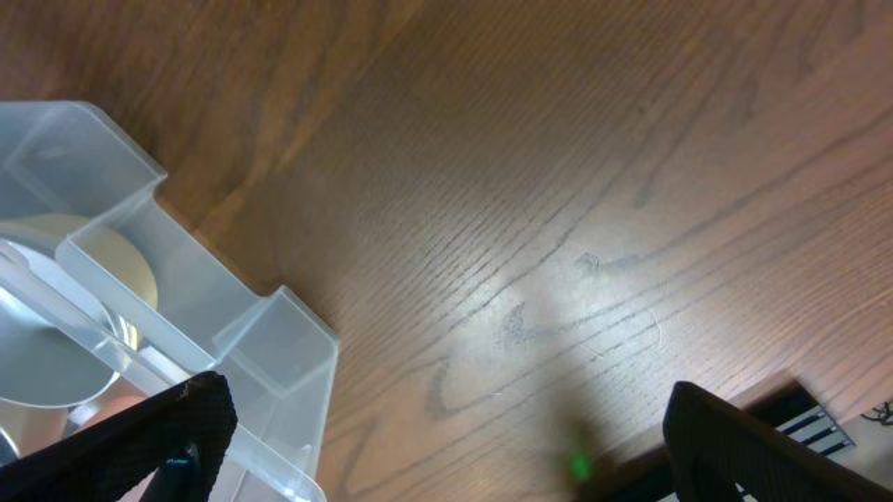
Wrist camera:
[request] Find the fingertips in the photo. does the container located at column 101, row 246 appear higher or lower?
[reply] Higher.
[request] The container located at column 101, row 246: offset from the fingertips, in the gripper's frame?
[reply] Left: 216 millimeters / down: 44 millimeters / forward: 184 millimeters.
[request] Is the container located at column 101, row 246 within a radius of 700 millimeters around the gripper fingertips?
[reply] Yes.
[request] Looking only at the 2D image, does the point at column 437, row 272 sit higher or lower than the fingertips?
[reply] Higher.
